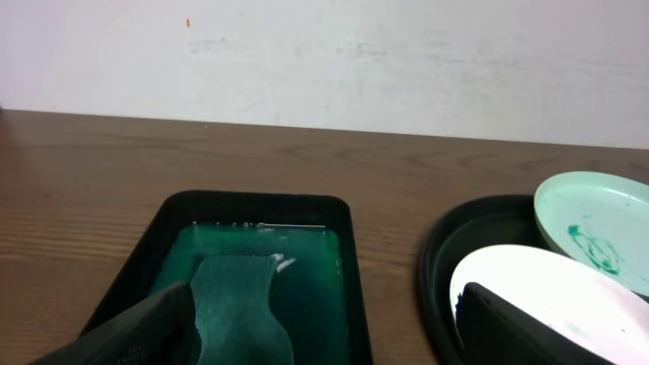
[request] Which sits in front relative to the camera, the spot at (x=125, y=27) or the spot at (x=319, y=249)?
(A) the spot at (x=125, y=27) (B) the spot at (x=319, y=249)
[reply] (B) the spot at (x=319, y=249)
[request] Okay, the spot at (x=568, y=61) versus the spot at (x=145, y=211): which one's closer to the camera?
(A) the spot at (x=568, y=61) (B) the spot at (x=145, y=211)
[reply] (B) the spot at (x=145, y=211)
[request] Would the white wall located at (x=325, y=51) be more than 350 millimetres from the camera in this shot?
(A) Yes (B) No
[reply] (A) Yes
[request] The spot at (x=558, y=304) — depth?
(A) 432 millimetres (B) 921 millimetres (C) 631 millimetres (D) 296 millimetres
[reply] (D) 296 millimetres
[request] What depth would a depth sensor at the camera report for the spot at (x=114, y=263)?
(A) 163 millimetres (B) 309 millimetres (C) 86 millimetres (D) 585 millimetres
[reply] (B) 309 millimetres
